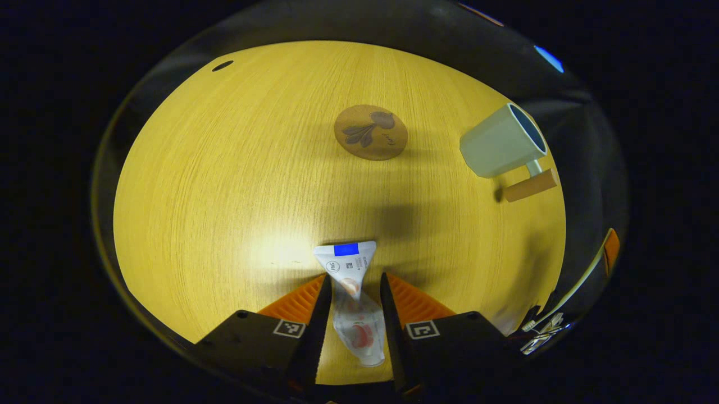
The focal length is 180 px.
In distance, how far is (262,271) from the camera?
0.453 feet

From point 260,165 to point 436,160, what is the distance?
194 millimetres

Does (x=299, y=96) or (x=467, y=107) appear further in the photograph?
(x=467, y=107)

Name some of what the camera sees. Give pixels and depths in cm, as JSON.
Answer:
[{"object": "cup", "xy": [500, 143], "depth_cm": 13.4}, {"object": "round brown coaster", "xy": [371, 132], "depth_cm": 18.5}, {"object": "toothpaste tube", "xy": [353, 306], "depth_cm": 12.9}, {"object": "wooden desktop", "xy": [224, 168], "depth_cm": 14.7}]

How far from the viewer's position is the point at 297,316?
0.082 metres

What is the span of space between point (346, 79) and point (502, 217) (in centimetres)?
31.8

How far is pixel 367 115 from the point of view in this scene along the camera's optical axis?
189 millimetres

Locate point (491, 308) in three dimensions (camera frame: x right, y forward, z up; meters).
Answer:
(0.198, 0.169, -0.175)

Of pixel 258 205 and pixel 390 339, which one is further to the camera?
pixel 258 205

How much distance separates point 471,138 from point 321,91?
204 mm

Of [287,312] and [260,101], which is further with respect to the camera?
[260,101]

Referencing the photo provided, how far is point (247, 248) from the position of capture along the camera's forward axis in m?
0.140

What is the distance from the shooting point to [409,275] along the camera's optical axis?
0.532 ft

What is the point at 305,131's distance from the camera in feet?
0.563

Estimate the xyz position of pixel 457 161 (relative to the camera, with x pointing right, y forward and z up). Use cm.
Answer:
(12.6, 20.1, 6.5)

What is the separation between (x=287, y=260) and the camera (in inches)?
5.73

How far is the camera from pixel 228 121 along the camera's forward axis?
155 mm

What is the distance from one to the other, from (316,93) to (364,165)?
13.3 centimetres
